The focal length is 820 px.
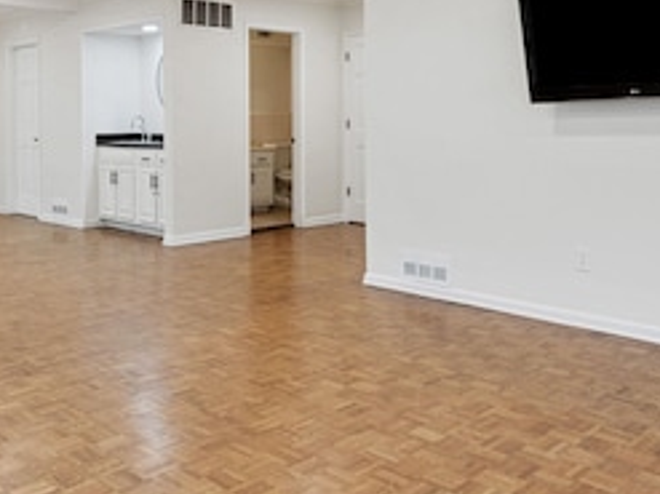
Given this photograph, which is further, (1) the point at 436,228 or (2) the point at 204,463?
(1) the point at 436,228

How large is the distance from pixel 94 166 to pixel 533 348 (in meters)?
5.71

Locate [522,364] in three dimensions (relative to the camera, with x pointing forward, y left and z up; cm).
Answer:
(403, -90, -53)

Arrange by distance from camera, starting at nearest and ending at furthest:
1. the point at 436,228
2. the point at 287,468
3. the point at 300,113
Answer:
the point at 287,468 < the point at 436,228 < the point at 300,113

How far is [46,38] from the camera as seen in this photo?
8.85m

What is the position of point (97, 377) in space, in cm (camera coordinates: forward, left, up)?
(380, 107, -58)

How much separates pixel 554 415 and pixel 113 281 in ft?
11.6

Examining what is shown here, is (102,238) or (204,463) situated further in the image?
(102,238)

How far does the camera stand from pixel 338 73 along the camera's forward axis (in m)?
8.56

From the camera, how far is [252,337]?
448cm

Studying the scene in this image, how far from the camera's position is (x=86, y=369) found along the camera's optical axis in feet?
12.8

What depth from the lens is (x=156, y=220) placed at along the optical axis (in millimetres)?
7989

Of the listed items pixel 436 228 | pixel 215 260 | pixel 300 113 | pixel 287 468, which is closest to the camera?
pixel 287 468

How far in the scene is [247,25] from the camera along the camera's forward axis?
7769 mm

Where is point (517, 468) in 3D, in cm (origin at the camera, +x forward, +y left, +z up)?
(292, -62, -72)

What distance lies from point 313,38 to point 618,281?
4.76 m

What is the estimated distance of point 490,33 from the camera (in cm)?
477

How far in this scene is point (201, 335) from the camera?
4.54m

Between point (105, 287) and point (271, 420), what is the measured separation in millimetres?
2805

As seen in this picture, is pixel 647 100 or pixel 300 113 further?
pixel 300 113

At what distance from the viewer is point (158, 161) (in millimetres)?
7746

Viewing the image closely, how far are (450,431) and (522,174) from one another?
2.01 metres

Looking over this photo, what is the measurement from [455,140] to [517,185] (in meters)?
0.50
